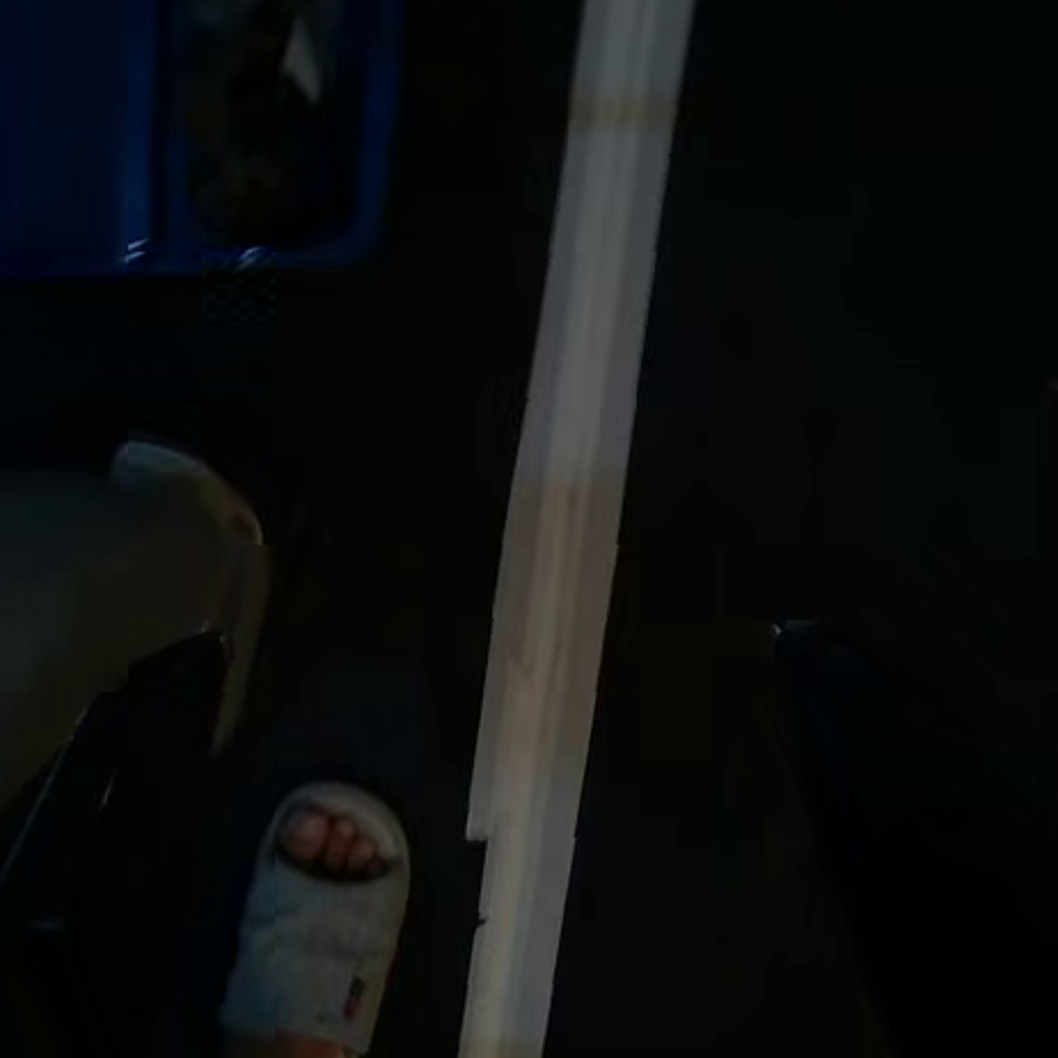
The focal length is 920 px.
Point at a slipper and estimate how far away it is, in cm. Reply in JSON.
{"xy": [317, 933], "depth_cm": 57.0}
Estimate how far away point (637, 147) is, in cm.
57.4
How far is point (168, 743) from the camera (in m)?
0.091
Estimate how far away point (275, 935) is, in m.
0.569
